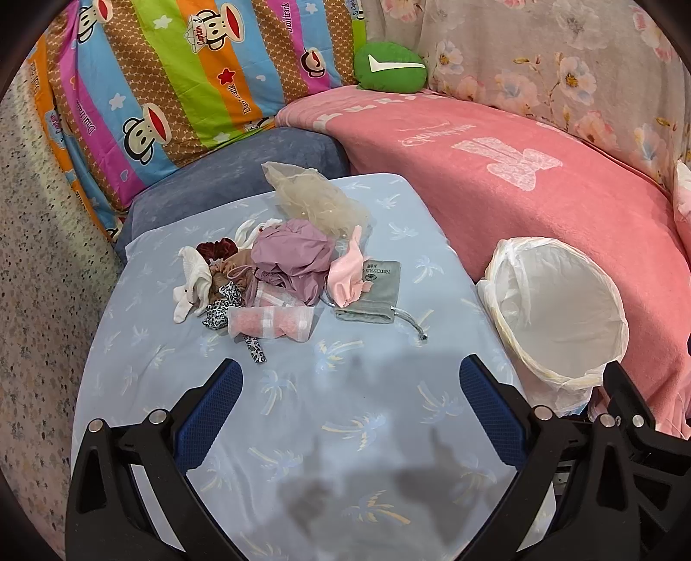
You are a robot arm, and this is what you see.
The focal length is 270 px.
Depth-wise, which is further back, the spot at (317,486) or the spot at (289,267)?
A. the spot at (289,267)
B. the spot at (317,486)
A.
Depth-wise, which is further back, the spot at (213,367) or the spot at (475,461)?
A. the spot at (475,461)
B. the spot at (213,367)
B.
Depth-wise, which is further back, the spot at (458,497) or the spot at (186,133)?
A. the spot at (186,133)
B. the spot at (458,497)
A.
